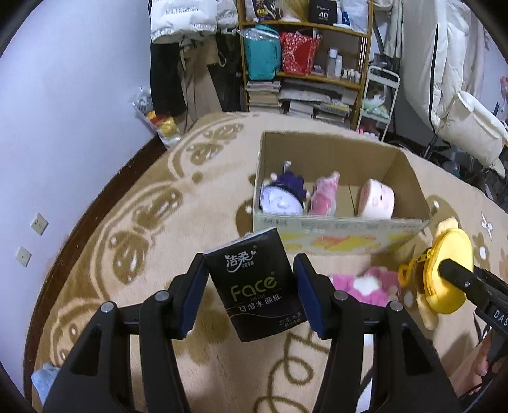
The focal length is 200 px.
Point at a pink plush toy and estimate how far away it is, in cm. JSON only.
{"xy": [323, 204], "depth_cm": 27.1}
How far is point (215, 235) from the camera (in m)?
0.304
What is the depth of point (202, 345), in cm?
20.2
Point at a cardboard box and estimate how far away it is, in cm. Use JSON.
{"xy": [316, 155], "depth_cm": 29.6}
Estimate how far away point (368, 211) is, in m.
0.266
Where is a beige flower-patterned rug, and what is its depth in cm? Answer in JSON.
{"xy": [191, 204], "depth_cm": 34.2}
